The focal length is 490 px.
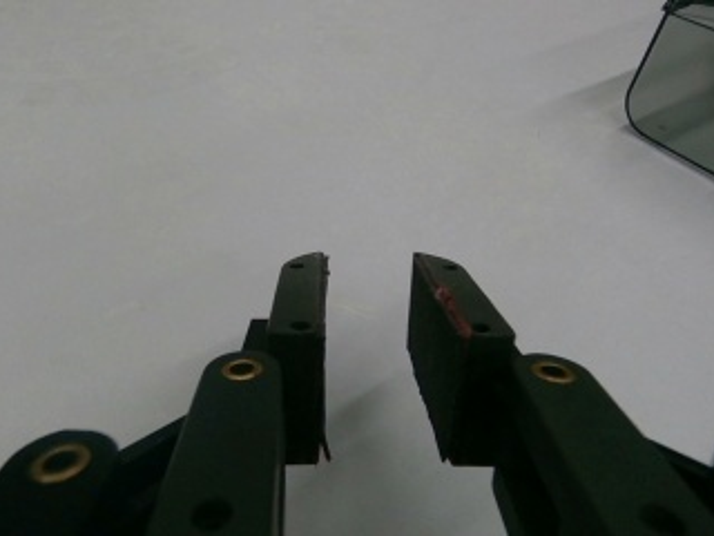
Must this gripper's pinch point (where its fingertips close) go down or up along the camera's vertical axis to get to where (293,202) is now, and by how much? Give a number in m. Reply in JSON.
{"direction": "up", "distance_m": 0.031}

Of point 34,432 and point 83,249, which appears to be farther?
point 83,249

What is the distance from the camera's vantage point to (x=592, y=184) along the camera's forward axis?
188mm

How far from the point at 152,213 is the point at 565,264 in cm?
13.9

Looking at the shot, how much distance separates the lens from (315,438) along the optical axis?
0.258 ft

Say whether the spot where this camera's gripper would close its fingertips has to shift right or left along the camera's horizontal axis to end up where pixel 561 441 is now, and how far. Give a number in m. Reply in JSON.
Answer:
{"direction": "right", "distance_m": 0.023}

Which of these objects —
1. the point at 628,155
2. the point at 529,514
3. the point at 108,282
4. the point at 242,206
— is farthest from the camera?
the point at 628,155

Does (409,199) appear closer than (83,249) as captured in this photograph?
No

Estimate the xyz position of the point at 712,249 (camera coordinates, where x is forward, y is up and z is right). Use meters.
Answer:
(0.169, 0.006, 0.118)

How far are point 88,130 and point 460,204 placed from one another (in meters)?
0.15

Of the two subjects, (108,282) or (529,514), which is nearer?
(529,514)

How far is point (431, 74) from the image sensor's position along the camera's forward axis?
9.30 inches

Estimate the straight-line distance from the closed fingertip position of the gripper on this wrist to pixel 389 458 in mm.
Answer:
38

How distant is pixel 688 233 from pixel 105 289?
0.631 ft

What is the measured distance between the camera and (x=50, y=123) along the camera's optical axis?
19.5 centimetres

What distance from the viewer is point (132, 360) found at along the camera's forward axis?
0.418 ft

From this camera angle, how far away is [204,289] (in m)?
0.14

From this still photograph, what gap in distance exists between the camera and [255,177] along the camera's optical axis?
179 millimetres

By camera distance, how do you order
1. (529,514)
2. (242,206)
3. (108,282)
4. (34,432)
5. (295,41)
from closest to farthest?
(529,514) → (34,432) → (108,282) → (242,206) → (295,41)

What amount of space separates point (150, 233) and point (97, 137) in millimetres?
65

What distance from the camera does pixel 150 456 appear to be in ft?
0.20

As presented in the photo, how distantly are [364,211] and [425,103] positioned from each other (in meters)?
0.08

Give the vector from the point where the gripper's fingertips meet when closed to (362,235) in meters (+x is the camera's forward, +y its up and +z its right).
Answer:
(0.049, 0.018, 0.000)

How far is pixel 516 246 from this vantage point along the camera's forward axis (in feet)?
0.54

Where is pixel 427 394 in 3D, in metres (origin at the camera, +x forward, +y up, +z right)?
(0.092, -0.024, 0.013)

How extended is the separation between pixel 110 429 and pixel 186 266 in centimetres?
5.4

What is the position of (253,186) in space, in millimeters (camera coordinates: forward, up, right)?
(176, 30, -38)
